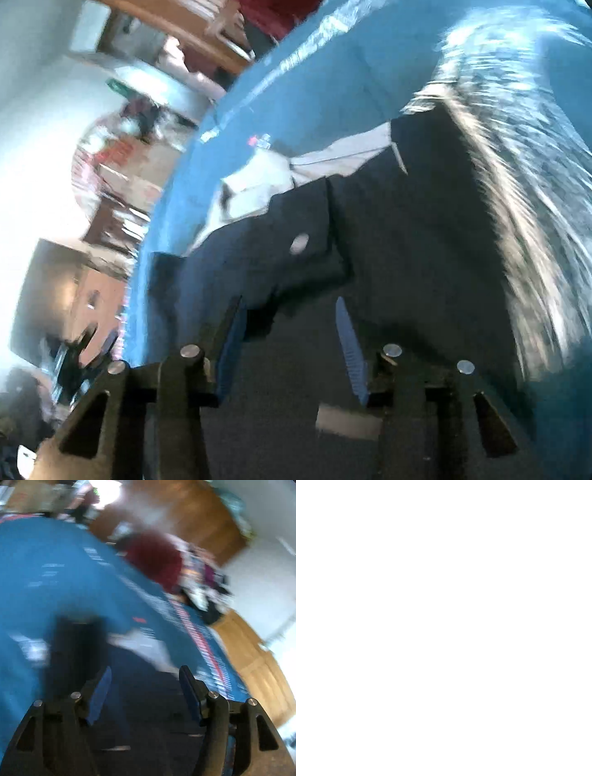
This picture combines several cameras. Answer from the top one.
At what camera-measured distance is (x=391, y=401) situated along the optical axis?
0.06 meters

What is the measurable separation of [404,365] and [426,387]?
0.01 meters

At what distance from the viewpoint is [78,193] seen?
140.0 centimetres

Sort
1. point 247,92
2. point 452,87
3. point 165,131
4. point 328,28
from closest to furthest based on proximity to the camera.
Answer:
point 452,87 < point 328,28 < point 247,92 < point 165,131

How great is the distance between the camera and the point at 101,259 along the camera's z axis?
1379 mm

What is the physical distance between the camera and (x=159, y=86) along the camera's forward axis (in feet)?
6.25

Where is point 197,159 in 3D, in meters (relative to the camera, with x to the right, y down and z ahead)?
(-0.355, -0.294, 0.837)

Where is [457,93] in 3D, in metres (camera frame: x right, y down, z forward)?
(0.157, -0.141, 0.177)

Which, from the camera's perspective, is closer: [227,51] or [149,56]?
[227,51]

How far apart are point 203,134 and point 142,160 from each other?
3.340 ft

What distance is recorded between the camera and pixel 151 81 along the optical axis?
1855 millimetres

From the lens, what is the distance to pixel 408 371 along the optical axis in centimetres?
6.7

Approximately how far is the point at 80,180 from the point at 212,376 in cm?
215.5

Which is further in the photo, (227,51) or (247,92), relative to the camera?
(227,51)

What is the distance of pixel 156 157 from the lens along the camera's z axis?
1.72 m

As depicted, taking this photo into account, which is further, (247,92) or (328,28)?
(247,92)

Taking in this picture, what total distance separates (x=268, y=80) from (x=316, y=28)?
265 millimetres

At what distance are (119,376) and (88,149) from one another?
7.176ft

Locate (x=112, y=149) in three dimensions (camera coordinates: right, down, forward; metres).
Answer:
(-1.429, -0.721, 1.507)

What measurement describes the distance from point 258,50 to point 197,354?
157.3cm

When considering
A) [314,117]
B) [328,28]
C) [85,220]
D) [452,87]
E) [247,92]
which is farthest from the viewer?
[85,220]

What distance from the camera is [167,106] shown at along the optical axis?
76.21 inches

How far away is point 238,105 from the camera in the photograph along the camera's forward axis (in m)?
0.80
